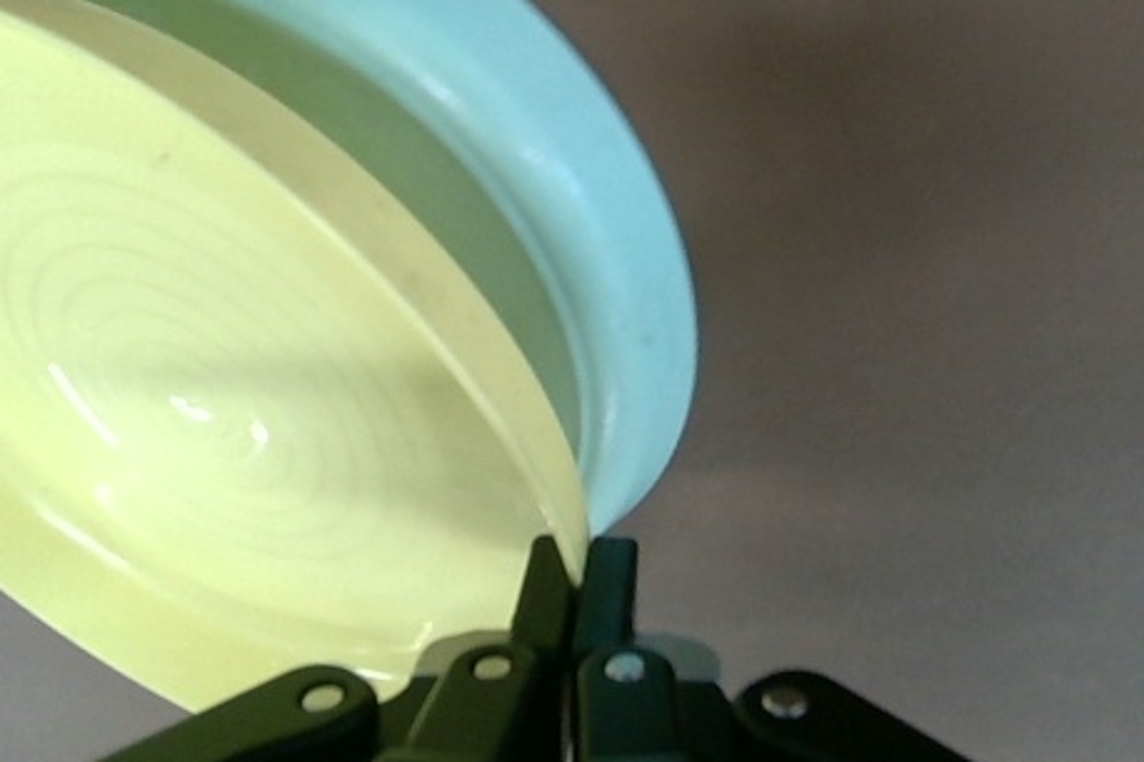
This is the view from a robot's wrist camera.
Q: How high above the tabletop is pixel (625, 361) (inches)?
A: It's 1.0 inches up.
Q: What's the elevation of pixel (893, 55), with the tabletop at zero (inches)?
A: Its height is 0.0 inches.
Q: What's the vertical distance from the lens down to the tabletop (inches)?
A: It's 5.9 inches up.
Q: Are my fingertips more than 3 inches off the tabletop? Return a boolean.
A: False
